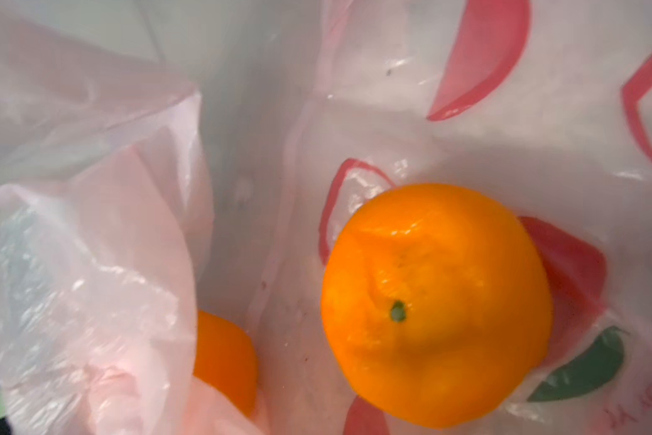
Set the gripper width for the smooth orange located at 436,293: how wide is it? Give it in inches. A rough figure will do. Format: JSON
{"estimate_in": 3}
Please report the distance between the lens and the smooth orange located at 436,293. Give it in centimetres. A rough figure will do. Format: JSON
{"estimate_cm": 12}
